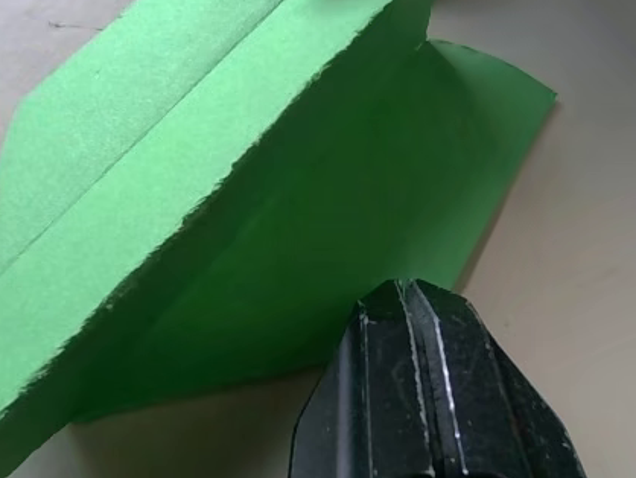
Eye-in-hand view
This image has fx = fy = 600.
which one closer to camera, the spot at [537, 417] or the spot at [160, 131]? Tell me briefly.
Answer: The spot at [537, 417], by the look of it.
How far into the scene is the spot at [630, 232], counting from the camera in inches? No need to be exact. Tell me briefly.
Answer: 5 inches.
Report the depth difference of the spot at [102, 460] with respect to the spot at [95, 296]. Answer in inches. No need to be exact. Tell me briefly.
Answer: About 1 inch further away.
Give me the depth of the spot at [320, 267]. Answer in inches. No need to be exact. Tell me briefly.
Answer: It's 4 inches away.
Work out how far the spot at [624, 352] is from the camera's viewpoint. Answer in inches. No need to be exact. Tell me briefly.
Answer: About 4 inches from the camera.
What is the Euclidean distance between the spot at [160, 131] and the spot at [624, 352] in inches? No need to be exact. Tell me briefly.
Answer: Roughly 4 inches in a straight line.
